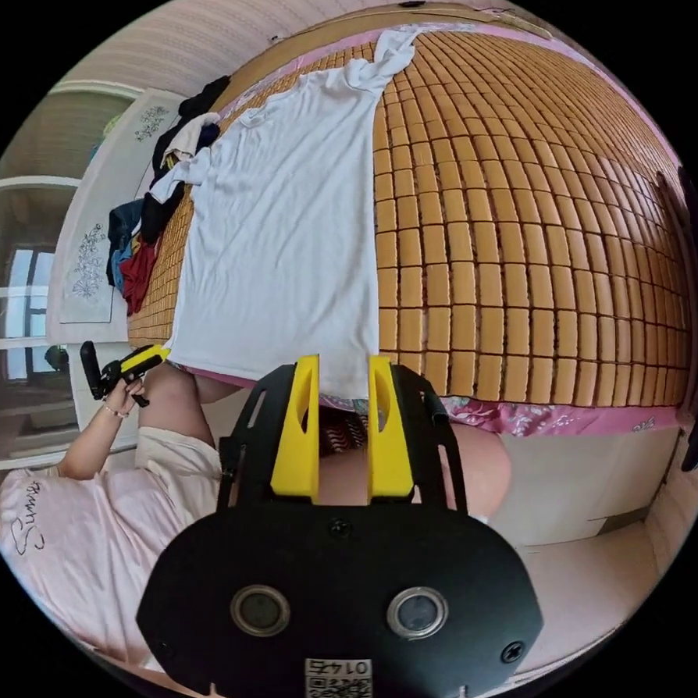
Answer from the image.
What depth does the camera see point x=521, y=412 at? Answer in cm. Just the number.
18.3
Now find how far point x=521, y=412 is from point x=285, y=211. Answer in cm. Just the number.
40.7
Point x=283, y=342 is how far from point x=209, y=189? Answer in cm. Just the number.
47.8
